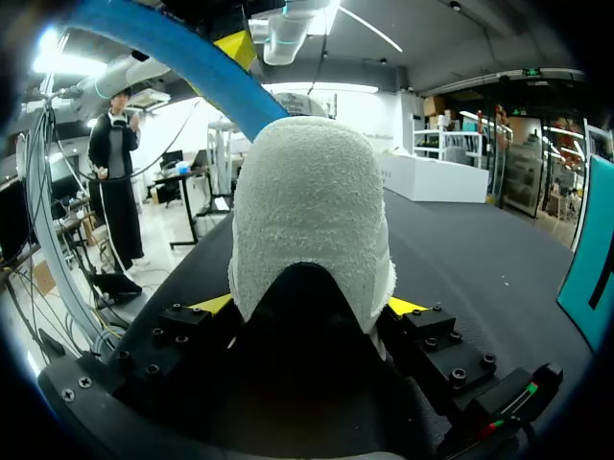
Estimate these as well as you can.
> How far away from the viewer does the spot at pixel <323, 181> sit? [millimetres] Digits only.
68
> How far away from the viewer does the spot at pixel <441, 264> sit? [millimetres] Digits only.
183
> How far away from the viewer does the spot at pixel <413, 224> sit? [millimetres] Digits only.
291
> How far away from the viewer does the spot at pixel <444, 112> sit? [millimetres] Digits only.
3352
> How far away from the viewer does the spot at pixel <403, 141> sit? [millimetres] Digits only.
4437
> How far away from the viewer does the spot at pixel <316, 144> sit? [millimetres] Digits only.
67
